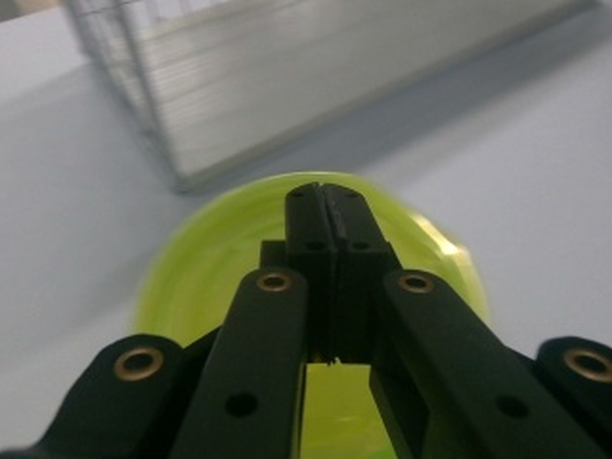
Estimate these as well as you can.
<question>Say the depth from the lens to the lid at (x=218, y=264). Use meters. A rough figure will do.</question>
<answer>0.18 m</answer>
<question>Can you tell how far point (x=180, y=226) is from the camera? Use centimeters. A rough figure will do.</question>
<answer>22 cm</answer>
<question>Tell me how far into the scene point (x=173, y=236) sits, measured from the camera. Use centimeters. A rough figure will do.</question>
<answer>21 cm</answer>
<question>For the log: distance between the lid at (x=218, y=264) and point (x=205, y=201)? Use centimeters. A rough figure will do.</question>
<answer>6 cm</answer>
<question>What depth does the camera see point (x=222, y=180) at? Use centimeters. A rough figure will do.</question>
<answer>23 cm</answer>
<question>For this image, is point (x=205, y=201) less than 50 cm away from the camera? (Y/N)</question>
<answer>Y</answer>
